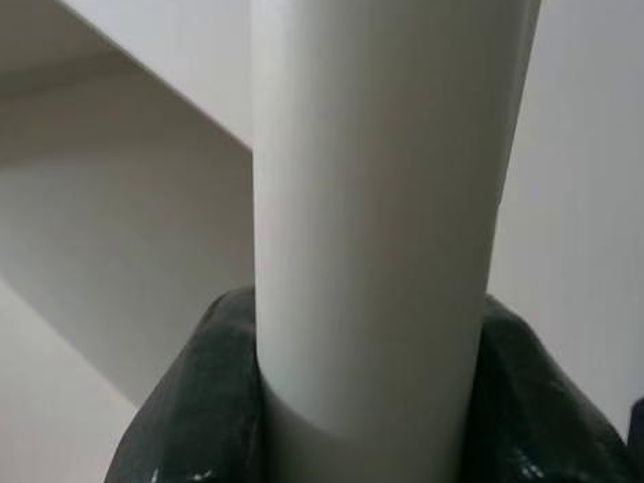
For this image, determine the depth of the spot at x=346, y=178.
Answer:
5.7 cm
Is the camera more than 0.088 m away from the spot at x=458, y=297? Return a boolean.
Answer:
false
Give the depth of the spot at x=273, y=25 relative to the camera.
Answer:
5.9 cm
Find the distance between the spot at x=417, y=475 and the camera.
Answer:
6.5 cm
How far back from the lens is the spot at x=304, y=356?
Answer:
6.1 cm
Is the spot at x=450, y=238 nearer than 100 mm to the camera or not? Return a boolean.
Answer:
true
